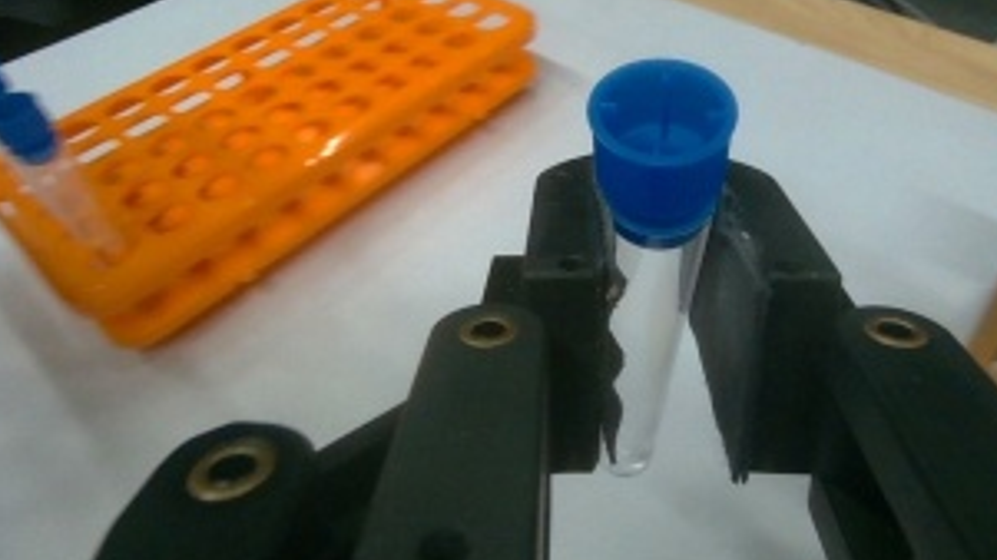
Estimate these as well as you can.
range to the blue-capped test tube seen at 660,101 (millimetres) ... 71
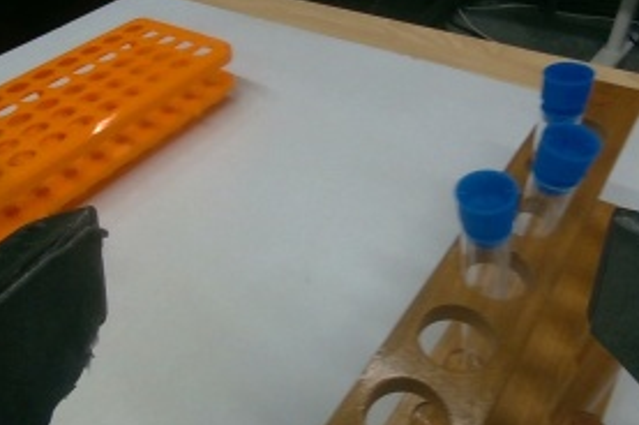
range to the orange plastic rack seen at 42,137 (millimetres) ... 326
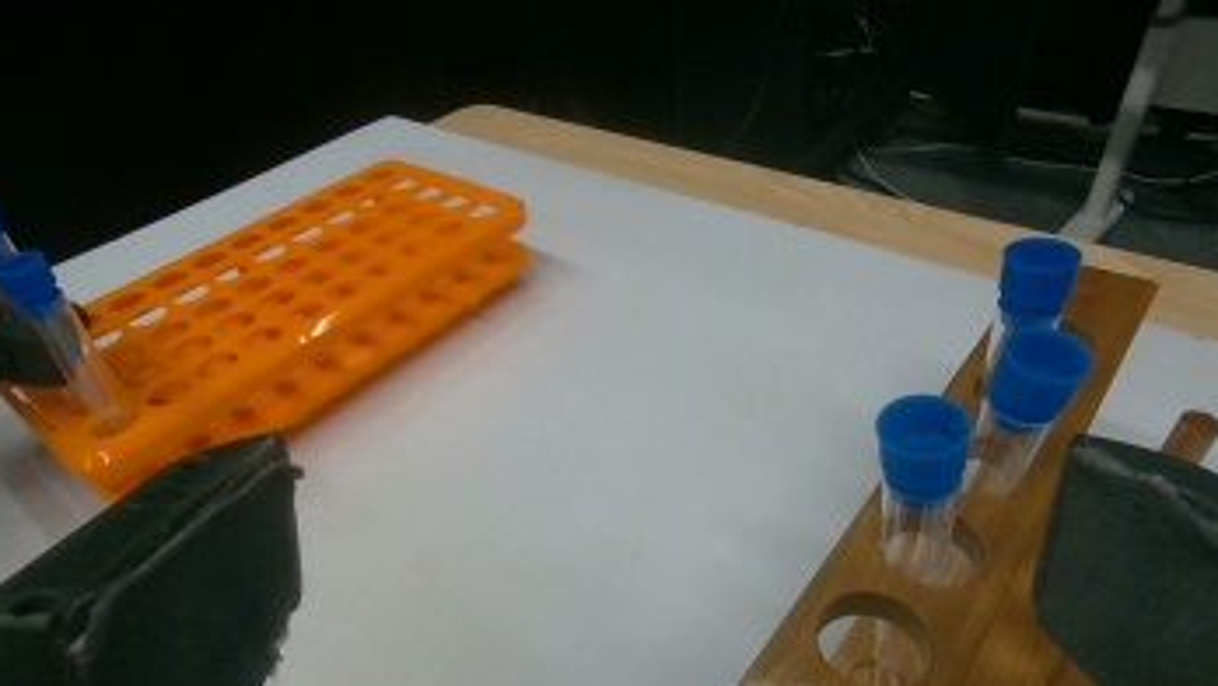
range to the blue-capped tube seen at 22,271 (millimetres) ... 246
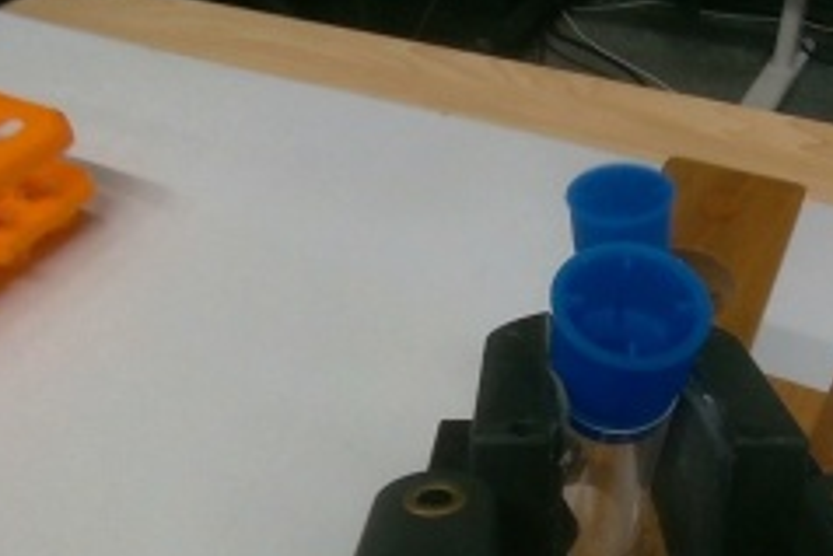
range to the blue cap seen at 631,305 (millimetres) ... 80
